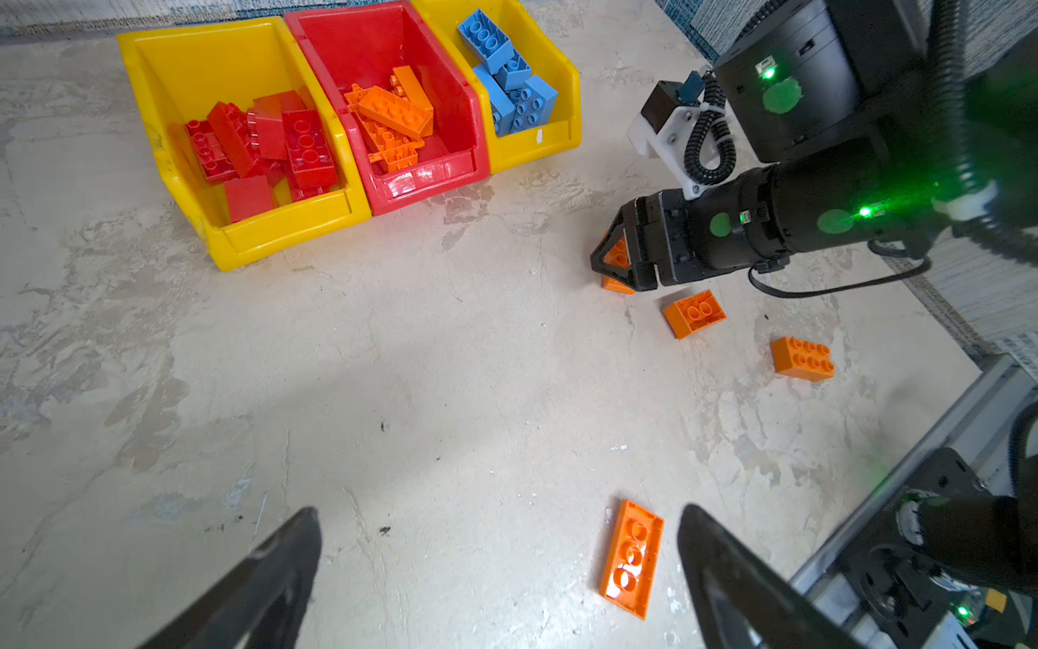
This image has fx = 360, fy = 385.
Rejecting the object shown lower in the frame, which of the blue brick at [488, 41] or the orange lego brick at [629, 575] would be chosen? The blue brick.
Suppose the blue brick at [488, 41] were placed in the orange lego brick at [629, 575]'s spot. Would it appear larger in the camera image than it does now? Yes.
